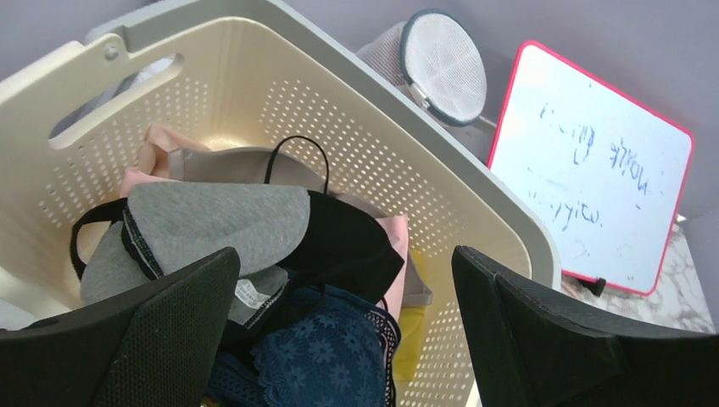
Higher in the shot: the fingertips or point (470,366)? The fingertips.
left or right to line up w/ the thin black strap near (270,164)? Left.
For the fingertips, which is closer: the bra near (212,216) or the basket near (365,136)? The bra.
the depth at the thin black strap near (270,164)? Approx. 351 mm.
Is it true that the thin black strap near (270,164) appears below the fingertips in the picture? No.
